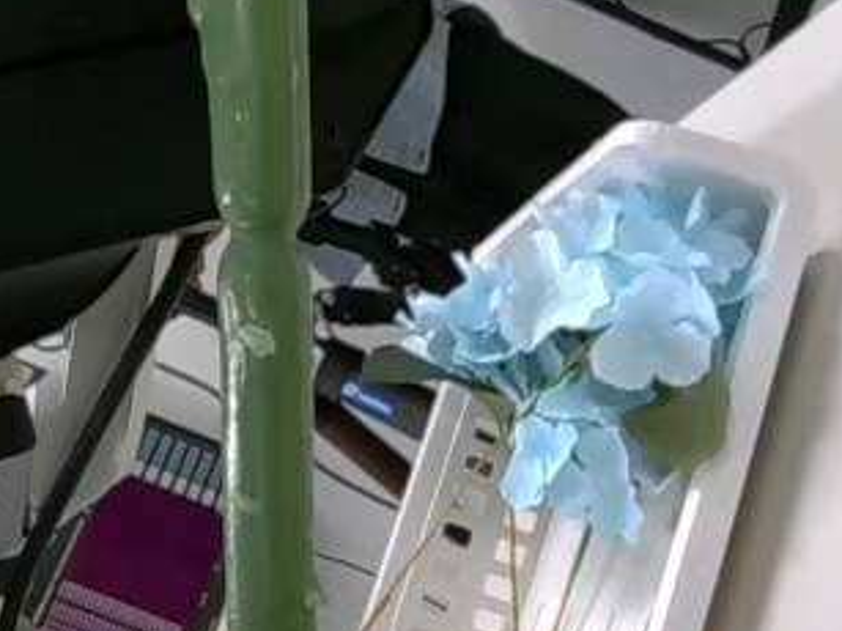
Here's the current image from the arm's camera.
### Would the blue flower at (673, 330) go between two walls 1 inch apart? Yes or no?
No.

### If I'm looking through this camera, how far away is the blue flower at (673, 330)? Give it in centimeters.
51.4

